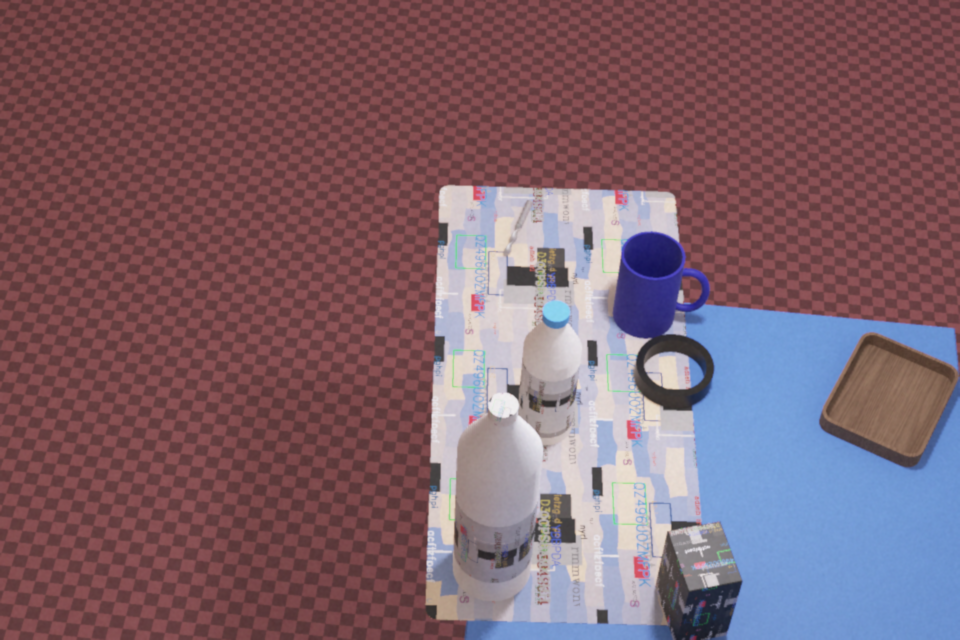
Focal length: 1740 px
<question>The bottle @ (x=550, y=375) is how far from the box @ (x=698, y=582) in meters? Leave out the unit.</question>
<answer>0.29</answer>
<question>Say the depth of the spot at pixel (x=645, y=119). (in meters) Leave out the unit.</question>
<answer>3.75</answer>
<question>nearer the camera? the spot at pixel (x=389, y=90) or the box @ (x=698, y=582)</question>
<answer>box @ (x=698, y=582)</answer>
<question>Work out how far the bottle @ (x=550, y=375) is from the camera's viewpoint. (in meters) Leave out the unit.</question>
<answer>1.96</answer>
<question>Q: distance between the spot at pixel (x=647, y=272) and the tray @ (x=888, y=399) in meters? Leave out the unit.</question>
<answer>0.33</answer>
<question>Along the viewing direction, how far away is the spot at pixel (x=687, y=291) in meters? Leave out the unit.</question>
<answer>3.45</answer>
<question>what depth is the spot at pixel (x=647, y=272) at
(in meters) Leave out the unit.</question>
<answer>2.18</answer>
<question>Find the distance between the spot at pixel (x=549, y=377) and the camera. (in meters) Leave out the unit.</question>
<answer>1.96</answer>
